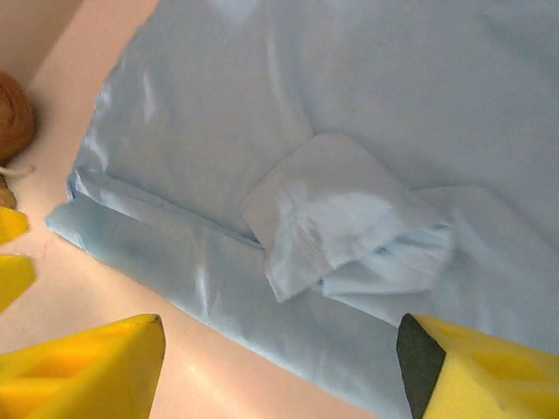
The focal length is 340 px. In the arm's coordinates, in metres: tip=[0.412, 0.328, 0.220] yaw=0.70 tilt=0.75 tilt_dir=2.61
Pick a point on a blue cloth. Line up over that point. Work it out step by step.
Blue cloth: at (220, 95)
Going straight down, the gripper lands at: (352, 306)
Gap right in the picture ~ -0.131 m
Gap up in the picture ~ 0.215 m
Picture right, in the arm's axes = (cos(yaw), sin(yaw)) = (cos(0.70), sin(0.70)) = (0.765, 0.644)
Picture up, in the arm's axes = (-sin(yaw), cos(yaw)) = (-0.644, 0.765)
Move = gap right * picture right + gap up * picture up = -0.131 * (0.765, 0.644) + 0.215 * (-0.644, 0.765) = (-0.239, 0.080) m
New position = tip + move = (0.412, 0.328) + (-0.239, 0.080) = (0.173, 0.408) m
Distance to move = sqrt((-0.239)**2 + 0.080**2) = 0.252 m
Lined up before moving (within 0.02 m)? 0.252 >= 0.02, so no
